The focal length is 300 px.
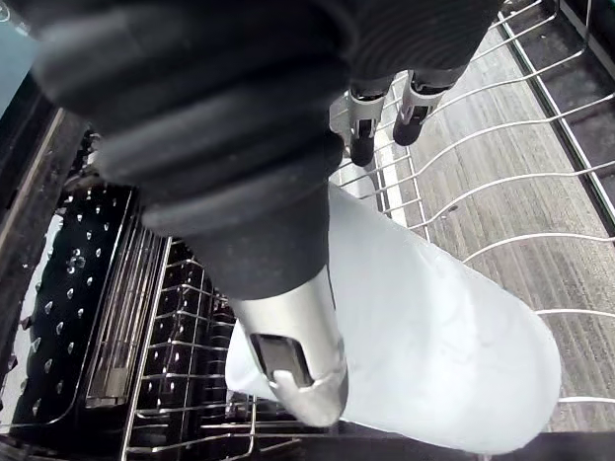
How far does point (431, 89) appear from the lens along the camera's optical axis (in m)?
0.13

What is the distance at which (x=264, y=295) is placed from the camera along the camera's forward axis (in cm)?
6.5

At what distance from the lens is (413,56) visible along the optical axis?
0.07 m

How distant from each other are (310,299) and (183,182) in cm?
3.6

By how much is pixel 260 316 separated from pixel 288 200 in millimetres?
29

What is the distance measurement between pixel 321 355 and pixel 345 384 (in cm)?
1.7

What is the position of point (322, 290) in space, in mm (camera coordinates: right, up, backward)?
(3, -14, -69)

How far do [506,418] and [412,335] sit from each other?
0.07 meters

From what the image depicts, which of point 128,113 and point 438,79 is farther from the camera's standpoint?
point 438,79

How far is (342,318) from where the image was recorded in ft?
0.31

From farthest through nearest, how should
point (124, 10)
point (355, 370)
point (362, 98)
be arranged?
point (362, 98), point (355, 370), point (124, 10)

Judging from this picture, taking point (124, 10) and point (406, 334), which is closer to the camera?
point (124, 10)

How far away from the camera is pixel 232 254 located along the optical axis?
60 millimetres

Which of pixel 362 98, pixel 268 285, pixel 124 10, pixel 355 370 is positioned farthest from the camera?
pixel 362 98

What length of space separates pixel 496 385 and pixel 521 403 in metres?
0.02

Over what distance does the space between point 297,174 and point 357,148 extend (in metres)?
0.14

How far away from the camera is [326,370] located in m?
0.07

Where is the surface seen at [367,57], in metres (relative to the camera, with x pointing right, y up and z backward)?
(0.013, 0.038, -0.067)

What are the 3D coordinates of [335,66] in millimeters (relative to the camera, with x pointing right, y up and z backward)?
(5, 27, -51)

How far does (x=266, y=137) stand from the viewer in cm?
4.9

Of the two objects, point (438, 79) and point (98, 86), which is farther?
point (438, 79)

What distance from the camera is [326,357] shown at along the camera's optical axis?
2.82 inches

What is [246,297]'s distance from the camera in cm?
6.5
